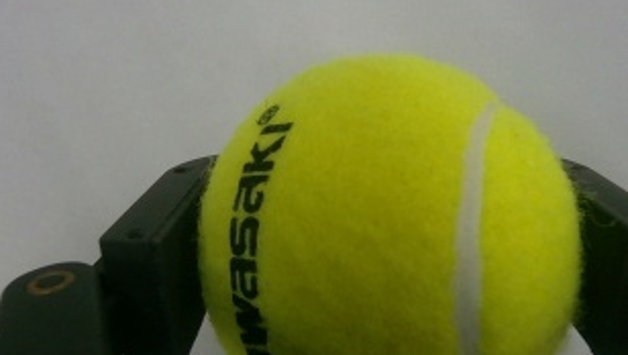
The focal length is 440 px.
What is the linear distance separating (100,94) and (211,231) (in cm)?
9.4

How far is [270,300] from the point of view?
0.213ft

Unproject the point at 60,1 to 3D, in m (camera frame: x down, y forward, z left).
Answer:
(-0.057, 0.150, 0.082)

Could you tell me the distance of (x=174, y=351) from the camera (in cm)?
7.7

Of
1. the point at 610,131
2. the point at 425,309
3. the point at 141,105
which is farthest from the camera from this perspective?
the point at 141,105

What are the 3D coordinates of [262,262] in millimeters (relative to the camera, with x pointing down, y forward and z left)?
(12, 65, 8)

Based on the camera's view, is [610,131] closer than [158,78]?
Yes

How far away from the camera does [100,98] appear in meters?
0.145

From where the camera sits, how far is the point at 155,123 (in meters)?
0.141

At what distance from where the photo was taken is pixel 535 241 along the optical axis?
6.2 centimetres

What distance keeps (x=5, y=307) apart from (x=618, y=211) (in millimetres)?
99

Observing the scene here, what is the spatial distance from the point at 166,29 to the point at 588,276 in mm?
134

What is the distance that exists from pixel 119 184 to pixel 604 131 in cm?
14.5

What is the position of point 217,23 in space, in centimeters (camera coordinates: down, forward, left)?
(-4.8, 14.1, 3.0)

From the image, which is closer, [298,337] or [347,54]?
[298,337]

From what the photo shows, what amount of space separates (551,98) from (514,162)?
2.97 inches

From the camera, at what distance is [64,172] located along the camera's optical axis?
0.144m

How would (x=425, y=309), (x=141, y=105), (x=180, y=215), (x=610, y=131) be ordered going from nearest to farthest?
(x=425, y=309)
(x=180, y=215)
(x=610, y=131)
(x=141, y=105)

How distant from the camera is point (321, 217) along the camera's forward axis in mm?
61

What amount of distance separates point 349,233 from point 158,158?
97 mm

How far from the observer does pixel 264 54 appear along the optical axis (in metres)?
0.138

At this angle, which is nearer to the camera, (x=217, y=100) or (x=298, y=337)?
(x=298, y=337)

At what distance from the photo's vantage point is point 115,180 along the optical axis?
0.141 meters
